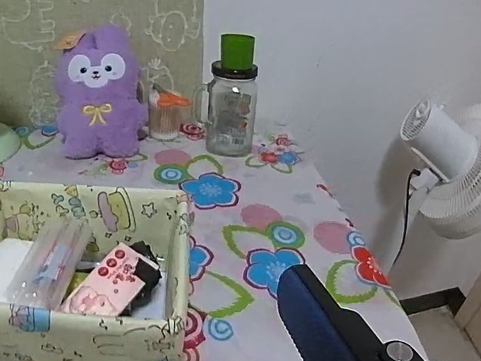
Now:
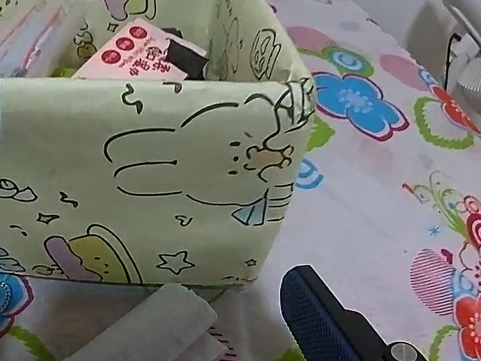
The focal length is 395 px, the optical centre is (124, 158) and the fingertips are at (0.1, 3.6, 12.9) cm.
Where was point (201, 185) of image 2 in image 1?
[135, 353]
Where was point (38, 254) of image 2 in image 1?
out of view
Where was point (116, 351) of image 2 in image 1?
out of view
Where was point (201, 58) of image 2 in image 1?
[155, 270]
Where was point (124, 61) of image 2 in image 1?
[110, 274]
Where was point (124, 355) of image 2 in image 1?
out of view
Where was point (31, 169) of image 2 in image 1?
[60, 342]
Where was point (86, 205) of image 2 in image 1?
[85, 357]
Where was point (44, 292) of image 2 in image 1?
out of view
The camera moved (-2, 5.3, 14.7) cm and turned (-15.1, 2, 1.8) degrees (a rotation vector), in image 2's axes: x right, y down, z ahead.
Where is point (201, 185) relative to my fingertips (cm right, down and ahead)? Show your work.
Match in image 1: (135, 353)
Lens distortion: large, but it has little effect on this depth
Corrected for the turn = (135, 353) rotated by (15.1, -2, -1.8) degrees = (125, 236)
Shift in x = 125 - 201 = -76 px
Pixels from centre = 125 - 124 = 1 px
Depth = (focal length * move right - pixels from centre * move ahead) / shift = (395 * (-2) - 1 * 14.7) / (-76) = (-790 - 14.7) / (-76) = -804.7 / (-76) = 10.6 cm
Right of the camera = (x - centre x) * depth / focal length = (201 - 124) * 10.6 / 395 = 2.1 cm
Down from the camera = (y - centre y) * depth / focal length = (185 - 158) * 10.6 / 395 = 0.7 cm
Offset = (right, down, depth) - fingertips = (2.1, 0.7, 10.6) - (0.1, 3.6, 12.9) = (2.0, -2.9, -2.3) cm
Between the fingers? no
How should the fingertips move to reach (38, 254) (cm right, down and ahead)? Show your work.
Match in image 1: out of view, so can't triangulate
Depth ~ 14.1 cm
Right of the camera ~ -3.2 cm
Down from the camera ~ 3.6 cm
Offset = (right, down, depth) - fingertips = (-3.2, 3.6, 14.1) - (0.1, 3.6, 12.9) = (-3.3, 0.0, 1.2) cm
Between the fingers? maybe
